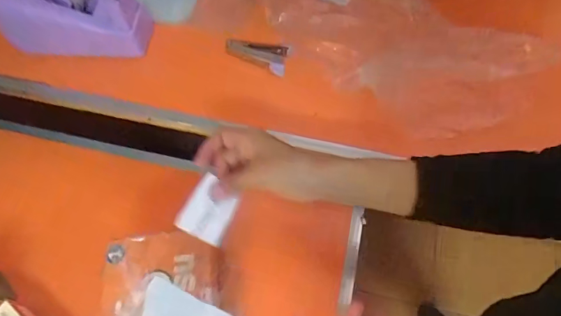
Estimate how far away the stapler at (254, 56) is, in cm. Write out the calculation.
Opposite edges: (225, 46), (286, 56)
Actual size ≈ 8.8 cm
Apparent size = √((286 - 225)² + (56 - 46)²) = 62 px
Focal length ≈ 390 px
Depth = focal length × actual size / apparent size = 390 × 8.8 / 62 = 55.4 cm
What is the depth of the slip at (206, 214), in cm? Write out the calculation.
Opposite edges: (216, 177), (188, 233)
Actual size ≈ 5.7 cm
Apparent size = √((216 - 188)² + (233 - 177)²) = 63 px
Depth = focal length × actual size / apparent size = 390 × 5.7 / 63 = 35.3 cm
